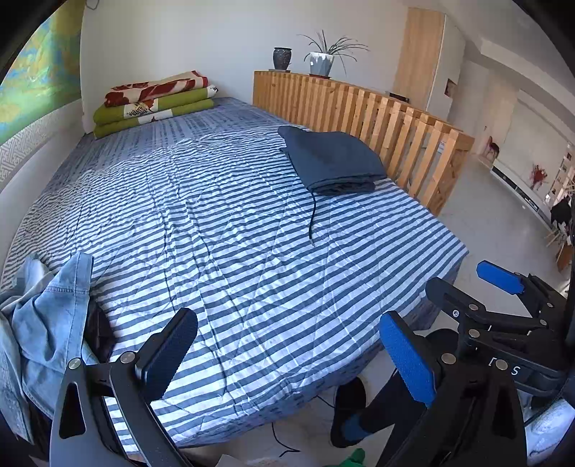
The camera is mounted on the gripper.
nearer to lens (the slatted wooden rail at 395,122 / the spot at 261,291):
spot at 261,291
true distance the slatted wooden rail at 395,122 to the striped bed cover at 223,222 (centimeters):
69.3
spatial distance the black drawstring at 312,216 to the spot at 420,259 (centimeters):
29.9
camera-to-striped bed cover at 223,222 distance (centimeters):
49.7
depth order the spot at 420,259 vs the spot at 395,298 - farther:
spot at 420,259
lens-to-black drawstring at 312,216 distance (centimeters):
54.2
